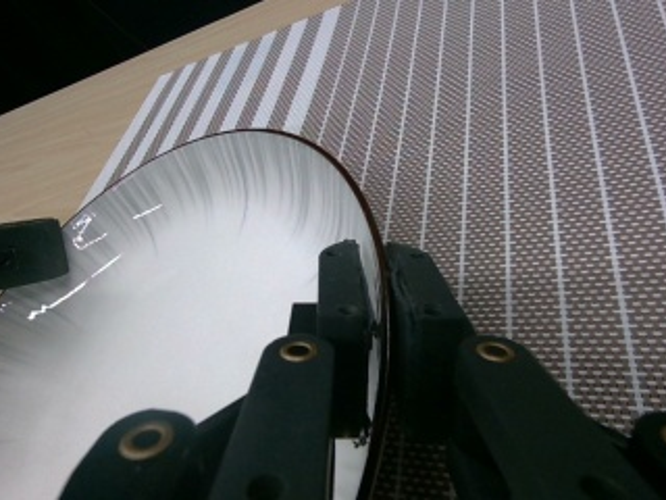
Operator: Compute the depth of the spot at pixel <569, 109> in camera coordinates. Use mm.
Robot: approx. 149 mm
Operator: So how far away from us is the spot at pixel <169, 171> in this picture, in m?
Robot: approx. 0.181 m
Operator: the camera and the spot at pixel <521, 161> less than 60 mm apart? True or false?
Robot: false
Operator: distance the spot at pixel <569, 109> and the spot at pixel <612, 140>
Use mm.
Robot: approx. 20 mm
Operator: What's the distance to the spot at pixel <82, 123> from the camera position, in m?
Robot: approx. 0.351 m
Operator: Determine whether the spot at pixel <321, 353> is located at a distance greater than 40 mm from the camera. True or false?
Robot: true
